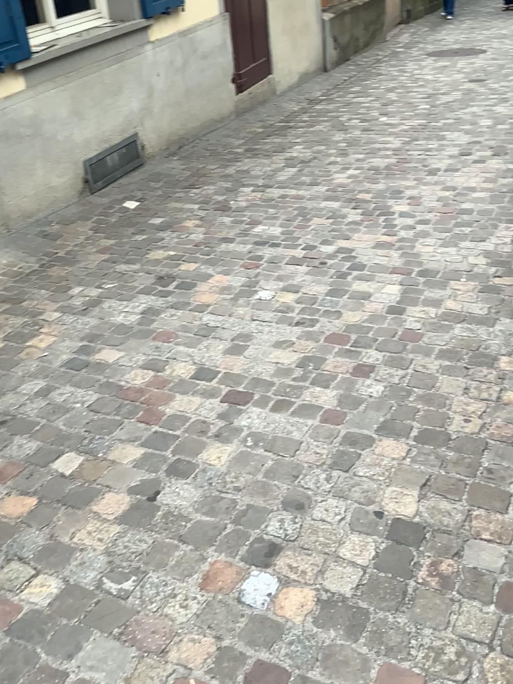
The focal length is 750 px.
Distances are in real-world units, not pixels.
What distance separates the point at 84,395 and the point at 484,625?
1.50 m

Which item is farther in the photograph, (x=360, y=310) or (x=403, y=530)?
(x=360, y=310)

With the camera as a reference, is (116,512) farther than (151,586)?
Yes

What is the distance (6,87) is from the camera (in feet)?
13.3

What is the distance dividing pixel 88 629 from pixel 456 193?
11.1 feet

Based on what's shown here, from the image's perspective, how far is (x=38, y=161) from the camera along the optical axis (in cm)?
438

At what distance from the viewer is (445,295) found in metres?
3.12

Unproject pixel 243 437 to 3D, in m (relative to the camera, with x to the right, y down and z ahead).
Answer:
(-0.04, 0.29, 2.35)

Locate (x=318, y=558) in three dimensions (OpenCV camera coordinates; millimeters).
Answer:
(150, 524, 1880)

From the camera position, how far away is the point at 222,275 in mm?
3490

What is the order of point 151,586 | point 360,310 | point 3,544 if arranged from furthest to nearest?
point 360,310, point 3,544, point 151,586

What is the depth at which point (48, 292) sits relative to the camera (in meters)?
3.43

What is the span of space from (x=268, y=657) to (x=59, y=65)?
12.4 feet

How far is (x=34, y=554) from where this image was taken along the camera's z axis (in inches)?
77.3

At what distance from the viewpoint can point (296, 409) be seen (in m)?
2.46

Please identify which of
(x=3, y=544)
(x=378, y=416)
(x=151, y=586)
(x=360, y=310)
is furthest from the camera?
(x=360, y=310)

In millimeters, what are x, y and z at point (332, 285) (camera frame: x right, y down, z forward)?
(332, -247, 3297)

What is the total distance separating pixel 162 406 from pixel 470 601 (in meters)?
1.18

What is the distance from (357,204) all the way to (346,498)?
2565 millimetres

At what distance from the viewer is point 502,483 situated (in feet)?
6.83

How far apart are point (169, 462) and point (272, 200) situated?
8.29 ft

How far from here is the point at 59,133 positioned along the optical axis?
449 centimetres
